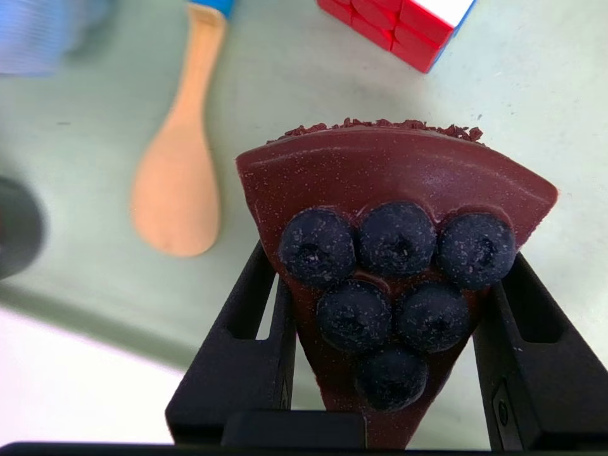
sensor-to-chocolate cake slice at x=389, y=190 distance (inches)	4
shallower of the surface at x=35, y=318 and the surface at x=605, y=218	surface at x=605, y=218
sensor-to-surface at x=455, y=269 distance (inches)	4
camera depth of the surface at x=218, y=277 (inches)	8
the surface at x=113, y=158 depth value (inches)	8
